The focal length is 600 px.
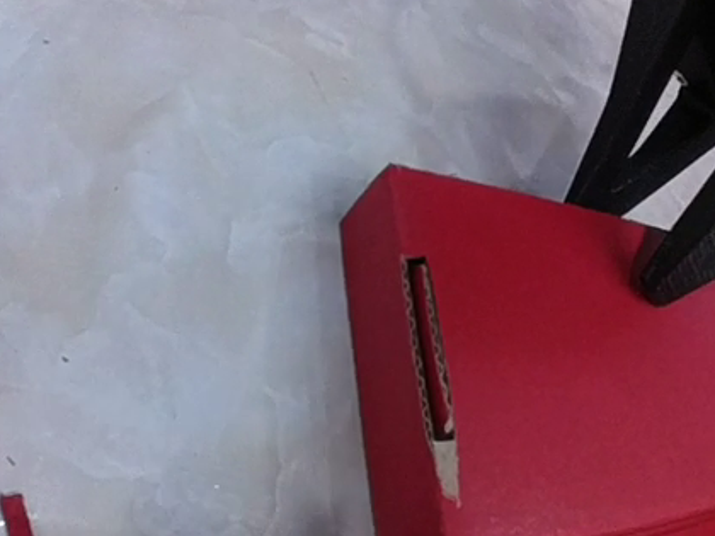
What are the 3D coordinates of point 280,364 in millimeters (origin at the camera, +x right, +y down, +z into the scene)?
(-16, 19, 119)

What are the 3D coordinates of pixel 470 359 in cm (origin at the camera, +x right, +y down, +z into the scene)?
(2.0, 1.7, 10.7)

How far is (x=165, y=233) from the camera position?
122 mm

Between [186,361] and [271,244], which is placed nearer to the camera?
[186,361]

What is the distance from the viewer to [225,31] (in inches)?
6.21

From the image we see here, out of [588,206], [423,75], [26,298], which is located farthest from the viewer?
[423,75]

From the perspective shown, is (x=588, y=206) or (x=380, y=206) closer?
(x=380, y=206)

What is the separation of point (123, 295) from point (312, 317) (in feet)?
0.13

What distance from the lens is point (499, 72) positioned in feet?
0.66

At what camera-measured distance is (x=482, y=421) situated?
102 mm

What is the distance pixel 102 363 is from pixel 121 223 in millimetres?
31

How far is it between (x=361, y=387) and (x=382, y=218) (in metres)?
0.03

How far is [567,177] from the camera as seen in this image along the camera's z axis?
0.19 m

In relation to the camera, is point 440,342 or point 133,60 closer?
point 440,342

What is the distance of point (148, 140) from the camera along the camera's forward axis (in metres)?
0.13

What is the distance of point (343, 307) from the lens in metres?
0.13

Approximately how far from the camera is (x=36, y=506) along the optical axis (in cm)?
8.8

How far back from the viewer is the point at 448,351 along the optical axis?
10.6 centimetres

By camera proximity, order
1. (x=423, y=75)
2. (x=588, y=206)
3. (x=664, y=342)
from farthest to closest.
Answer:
1. (x=423, y=75)
2. (x=588, y=206)
3. (x=664, y=342)

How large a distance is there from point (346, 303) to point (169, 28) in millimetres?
90

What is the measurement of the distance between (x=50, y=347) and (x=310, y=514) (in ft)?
0.19

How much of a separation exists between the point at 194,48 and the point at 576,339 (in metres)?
0.12

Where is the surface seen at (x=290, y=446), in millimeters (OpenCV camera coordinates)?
(-13, 34, 112)
